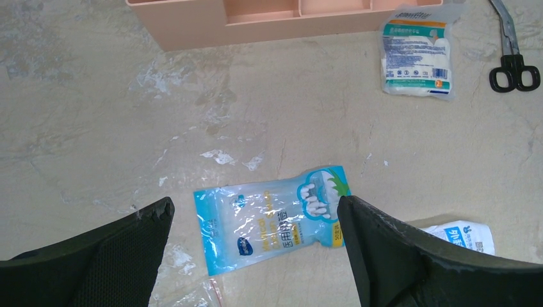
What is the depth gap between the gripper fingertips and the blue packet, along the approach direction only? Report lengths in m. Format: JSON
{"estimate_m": 0.071}
